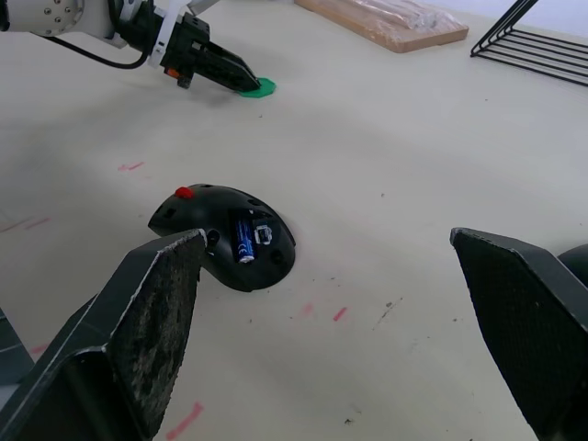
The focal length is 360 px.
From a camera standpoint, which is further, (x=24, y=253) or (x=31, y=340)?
(x=24, y=253)

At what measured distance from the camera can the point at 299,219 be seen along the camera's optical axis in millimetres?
268

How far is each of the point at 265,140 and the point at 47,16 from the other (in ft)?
0.703

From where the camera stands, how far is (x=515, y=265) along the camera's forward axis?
0.072 metres

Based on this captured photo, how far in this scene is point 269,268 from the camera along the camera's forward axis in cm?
22.1

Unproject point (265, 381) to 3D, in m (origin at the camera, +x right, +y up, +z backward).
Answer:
(-0.014, -0.085, -0.185)

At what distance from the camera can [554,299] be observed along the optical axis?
0.062 m

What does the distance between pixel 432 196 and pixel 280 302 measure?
0.499 ft

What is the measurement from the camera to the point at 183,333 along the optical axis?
0.084m

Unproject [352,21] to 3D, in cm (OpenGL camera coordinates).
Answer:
(9.5, 31.0, -55.9)

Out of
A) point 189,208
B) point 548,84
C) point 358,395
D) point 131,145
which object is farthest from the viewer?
point 548,84

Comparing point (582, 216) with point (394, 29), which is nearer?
point (582, 216)

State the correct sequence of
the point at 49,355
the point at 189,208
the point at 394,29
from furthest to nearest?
the point at 394,29 > the point at 189,208 > the point at 49,355

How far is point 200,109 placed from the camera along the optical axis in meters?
0.385

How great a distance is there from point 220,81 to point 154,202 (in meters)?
0.177

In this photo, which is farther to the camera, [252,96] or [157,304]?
[252,96]

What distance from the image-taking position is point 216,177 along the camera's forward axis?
302 mm

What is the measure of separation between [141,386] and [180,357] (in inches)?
0.76

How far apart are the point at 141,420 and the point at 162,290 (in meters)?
0.023

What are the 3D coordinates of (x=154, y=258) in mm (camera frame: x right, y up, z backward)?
(-27, -8, -70)

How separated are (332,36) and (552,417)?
579 mm

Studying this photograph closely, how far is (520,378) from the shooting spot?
0.240 ft

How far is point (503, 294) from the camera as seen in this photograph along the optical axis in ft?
0.254
